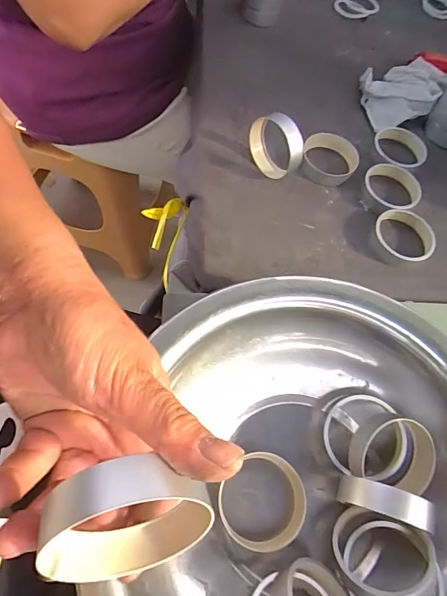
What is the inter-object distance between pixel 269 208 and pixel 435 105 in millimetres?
251

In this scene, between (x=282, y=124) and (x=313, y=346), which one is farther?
(x=282, y=124)

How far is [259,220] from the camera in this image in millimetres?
407

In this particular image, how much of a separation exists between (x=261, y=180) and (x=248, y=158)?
0.107ft

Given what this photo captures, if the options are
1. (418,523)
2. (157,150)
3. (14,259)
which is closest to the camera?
(14,259)

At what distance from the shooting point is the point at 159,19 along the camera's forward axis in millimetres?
551

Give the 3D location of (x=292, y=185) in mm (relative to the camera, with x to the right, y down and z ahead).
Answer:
(78, -127, 426)

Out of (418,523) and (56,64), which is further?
(56,64)

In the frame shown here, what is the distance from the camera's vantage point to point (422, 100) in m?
0.463

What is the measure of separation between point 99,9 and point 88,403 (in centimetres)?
39.8

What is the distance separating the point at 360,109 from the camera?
0.484 metres

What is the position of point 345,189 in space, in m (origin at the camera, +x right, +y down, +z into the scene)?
(0.138, -0.123, 0.427)

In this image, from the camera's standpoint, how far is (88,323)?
0.539ft

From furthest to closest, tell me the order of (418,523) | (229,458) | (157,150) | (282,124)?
(157,150) → (282,124) → (418,523) → (229,458)

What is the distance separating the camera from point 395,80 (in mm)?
476

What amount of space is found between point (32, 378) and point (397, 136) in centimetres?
46.5

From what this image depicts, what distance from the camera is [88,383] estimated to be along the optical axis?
158 mm

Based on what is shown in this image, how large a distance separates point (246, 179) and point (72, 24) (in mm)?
233

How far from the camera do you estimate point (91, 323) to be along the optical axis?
165 mm

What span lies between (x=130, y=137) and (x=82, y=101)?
0.277 ft

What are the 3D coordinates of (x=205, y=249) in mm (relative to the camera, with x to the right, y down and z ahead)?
(-18, -50, 387)

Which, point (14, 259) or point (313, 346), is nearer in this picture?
point (14, 259)

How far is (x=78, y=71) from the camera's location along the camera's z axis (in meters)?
0.538
